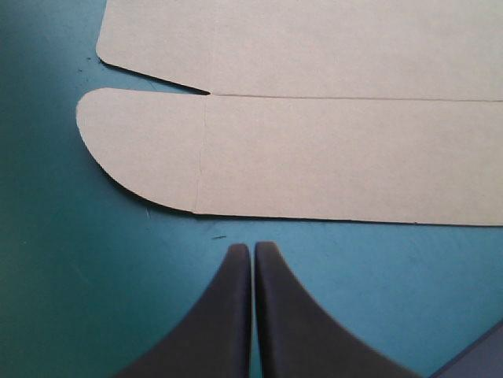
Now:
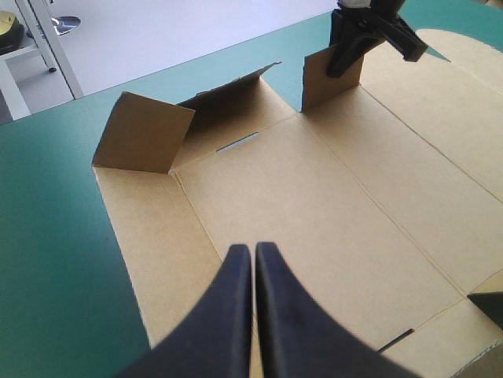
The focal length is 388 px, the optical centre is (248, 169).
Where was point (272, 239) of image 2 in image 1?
[237, 42]
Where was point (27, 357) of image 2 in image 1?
out of view
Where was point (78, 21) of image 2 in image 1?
out of view
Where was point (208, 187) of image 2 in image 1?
out of view
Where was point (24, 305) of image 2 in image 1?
out of view
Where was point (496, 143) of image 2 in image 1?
out of view
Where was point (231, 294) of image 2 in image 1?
on the gripper
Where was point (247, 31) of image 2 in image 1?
out of view
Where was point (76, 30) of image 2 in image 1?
out of view
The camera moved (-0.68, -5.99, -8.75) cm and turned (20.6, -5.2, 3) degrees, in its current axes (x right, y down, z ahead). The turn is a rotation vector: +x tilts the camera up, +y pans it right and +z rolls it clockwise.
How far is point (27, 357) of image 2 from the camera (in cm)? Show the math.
Same point in image 1: out of view, so can't triangulate
Depth ≈ 36.2 cm
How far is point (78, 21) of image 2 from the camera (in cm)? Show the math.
Same point in image 1: out of view, so can't triangulate
Depth ≈ 337.7 cm
